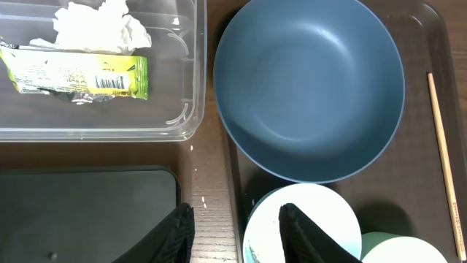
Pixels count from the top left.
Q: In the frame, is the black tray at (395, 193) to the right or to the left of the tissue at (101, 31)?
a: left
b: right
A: b
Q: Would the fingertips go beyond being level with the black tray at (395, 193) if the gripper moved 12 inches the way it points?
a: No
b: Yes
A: b
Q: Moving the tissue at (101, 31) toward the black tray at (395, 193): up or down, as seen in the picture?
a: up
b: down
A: b
